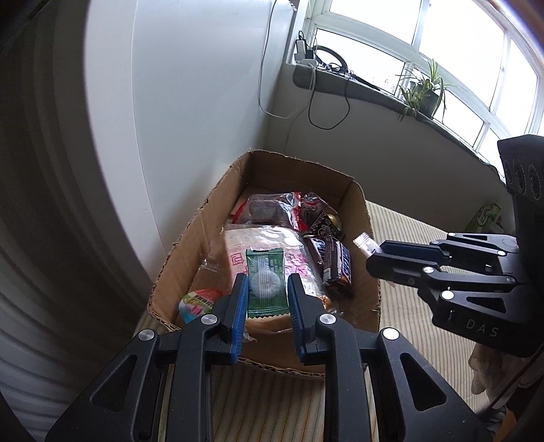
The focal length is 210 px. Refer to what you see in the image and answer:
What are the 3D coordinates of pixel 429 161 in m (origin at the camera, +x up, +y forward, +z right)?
(0.245, 0.596, 0.615)

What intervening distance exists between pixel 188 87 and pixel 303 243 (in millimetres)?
196

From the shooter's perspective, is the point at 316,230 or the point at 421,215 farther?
the point at 421,215

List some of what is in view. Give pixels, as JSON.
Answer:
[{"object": "window", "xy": [425, 51]}]

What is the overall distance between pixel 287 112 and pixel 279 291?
2.148 feet

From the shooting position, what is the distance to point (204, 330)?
0.230ft

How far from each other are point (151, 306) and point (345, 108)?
0.712 meters

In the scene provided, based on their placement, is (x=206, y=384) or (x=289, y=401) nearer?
(x=206, y=384)

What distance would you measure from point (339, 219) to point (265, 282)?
199 mm

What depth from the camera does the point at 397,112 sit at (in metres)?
0.523

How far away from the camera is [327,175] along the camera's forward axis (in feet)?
0.957

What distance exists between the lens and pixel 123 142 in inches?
3.72

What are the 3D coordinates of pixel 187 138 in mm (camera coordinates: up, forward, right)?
(88, 187, -82)

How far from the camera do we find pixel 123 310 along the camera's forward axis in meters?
0.264

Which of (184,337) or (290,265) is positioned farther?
(290,265)

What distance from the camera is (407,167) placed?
0.641 meters

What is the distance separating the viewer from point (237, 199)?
29.0 cm

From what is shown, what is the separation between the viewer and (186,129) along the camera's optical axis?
0.176 m
